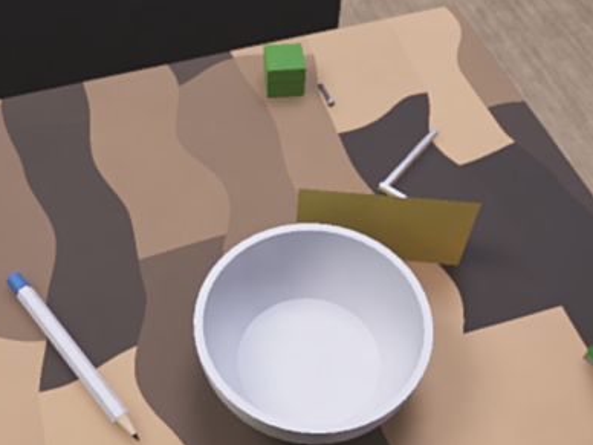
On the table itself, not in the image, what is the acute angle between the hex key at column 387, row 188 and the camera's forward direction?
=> about 34°
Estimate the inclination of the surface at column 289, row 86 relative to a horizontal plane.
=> about 90°
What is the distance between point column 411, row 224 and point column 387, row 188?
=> about 0.064 m
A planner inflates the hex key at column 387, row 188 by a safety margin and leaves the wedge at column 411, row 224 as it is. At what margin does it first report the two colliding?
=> about 0.019 m
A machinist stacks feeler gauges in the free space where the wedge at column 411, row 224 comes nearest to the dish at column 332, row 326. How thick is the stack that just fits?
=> about 0.015 m
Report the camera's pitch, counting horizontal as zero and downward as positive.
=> about 53°
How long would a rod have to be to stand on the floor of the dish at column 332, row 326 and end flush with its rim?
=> about 0.046 m
